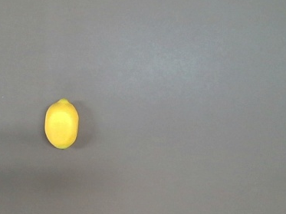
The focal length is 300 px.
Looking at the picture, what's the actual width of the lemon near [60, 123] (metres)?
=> around 0.064 metres
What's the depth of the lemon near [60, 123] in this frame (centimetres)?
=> around 53.1 centimetres
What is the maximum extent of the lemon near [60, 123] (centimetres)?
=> around 9.1 centimetres
